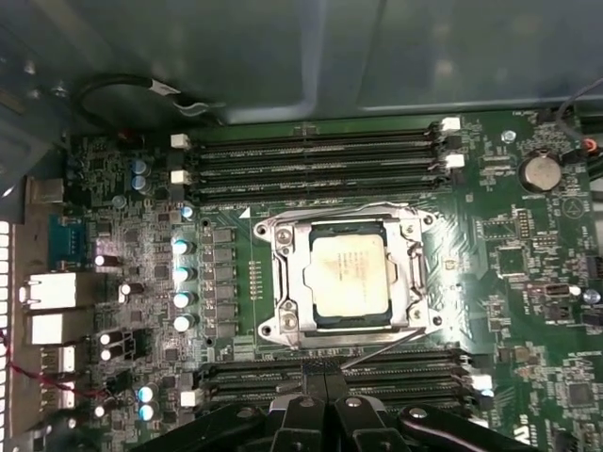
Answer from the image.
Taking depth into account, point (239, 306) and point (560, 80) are 205 millimeters apart.
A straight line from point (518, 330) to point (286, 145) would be 165 millimeters long.
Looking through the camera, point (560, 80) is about 189 millimeters away.
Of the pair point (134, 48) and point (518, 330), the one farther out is point (518, 330).
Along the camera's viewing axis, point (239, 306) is 207 millimeters out.
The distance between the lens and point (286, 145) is 214 millimeters.
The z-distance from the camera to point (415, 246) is 204 millimeters.
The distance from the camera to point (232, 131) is 218 millimeters.
